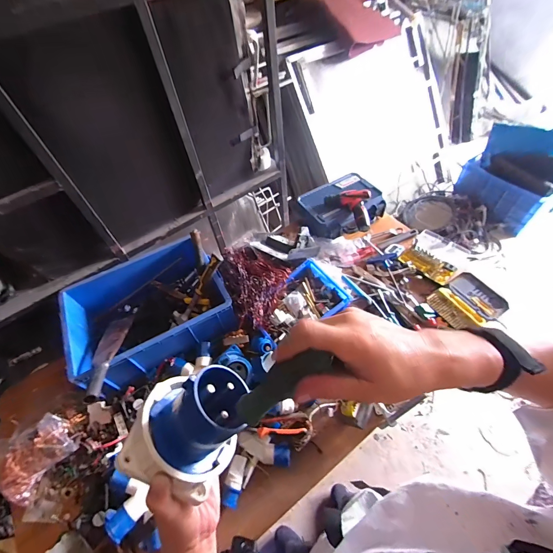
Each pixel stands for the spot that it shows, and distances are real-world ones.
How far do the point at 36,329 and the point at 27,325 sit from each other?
1.78 inches

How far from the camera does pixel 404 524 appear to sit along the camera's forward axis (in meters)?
0.406

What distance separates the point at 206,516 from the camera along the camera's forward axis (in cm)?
32.3

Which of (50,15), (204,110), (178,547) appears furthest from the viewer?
(204,110)

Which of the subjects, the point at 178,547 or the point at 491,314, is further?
the point at 491,314

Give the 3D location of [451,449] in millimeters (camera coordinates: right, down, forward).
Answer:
(850, 842, 1444)

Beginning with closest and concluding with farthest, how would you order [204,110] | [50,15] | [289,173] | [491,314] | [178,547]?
1. [178,547]
2. [50,15]
3. [204,110]
4. [491,314]
5. [289,173]

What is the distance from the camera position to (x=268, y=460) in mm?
785

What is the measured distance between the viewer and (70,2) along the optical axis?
0.624 metres

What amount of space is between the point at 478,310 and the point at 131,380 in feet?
3.931

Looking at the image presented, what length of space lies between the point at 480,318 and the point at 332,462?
691 millimetres

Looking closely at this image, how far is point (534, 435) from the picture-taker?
348 mm

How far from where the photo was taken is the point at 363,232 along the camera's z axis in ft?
4.017

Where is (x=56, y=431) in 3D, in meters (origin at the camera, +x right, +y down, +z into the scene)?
(-0.602, 0.425, 0.810)

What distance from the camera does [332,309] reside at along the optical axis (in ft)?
3.319

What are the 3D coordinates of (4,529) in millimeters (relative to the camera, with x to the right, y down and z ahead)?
(-894, 832, 974)

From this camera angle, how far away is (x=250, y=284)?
3.074 feet

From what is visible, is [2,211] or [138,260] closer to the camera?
[2,211]

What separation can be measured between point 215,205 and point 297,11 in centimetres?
170.8

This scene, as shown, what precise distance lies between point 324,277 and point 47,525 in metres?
1.035

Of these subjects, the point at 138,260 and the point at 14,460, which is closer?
the point at 14,460

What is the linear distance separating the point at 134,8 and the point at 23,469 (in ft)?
3.904

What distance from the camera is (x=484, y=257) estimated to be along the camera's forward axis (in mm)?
2275
